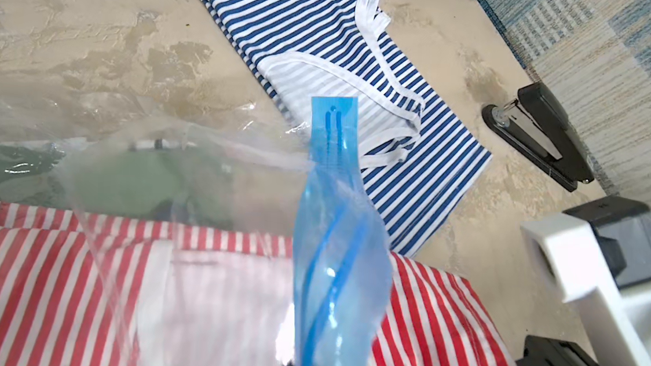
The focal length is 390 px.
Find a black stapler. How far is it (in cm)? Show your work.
Location: (530, 123)
Endpoints: (513, 101), (576, 185)
Span in pixels = sqrt((576 - 513)**2 + (185 - 101)**2) = 105 px
Actual span ~ 13.0 cm
Depth = focal length * actual span / span in pixels = 390 * 13.0 / 105 = 48.3 cm
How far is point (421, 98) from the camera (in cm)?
44.7
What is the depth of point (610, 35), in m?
0.522
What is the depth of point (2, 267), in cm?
21.2
